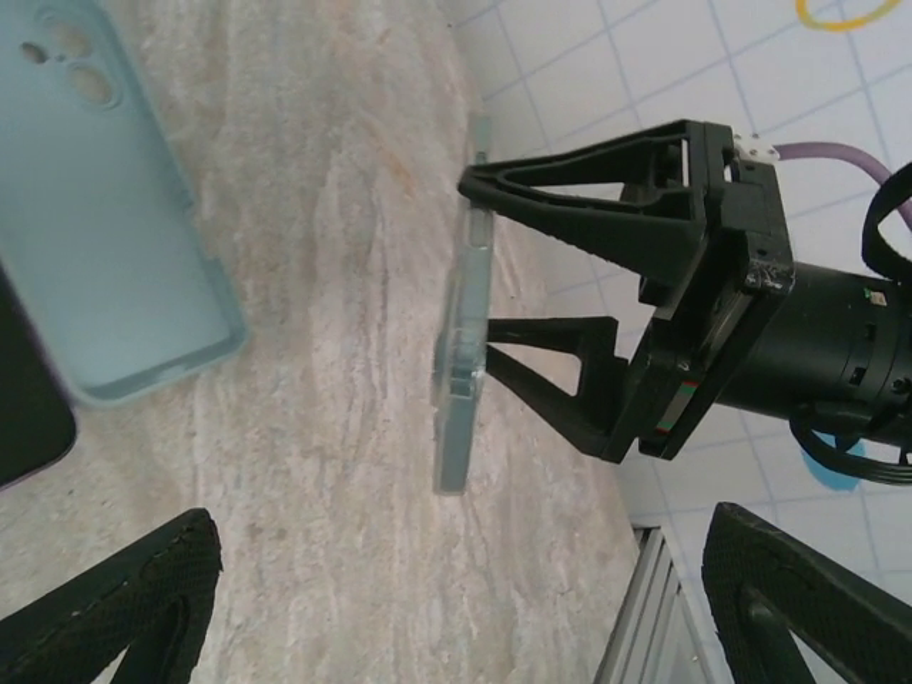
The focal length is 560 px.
<question>In a vertically flipped version of this photo, is the bare dark phone at (36, 416) on the left or right? Answer in JSON.</question>
<answer>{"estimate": "left"}</answer>
<question>If this photo were flipped vertically, which side would the light blue case at (131, 309) be on, right or left? Answer in JSON.</question>
<answer>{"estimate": "left"}</answer>
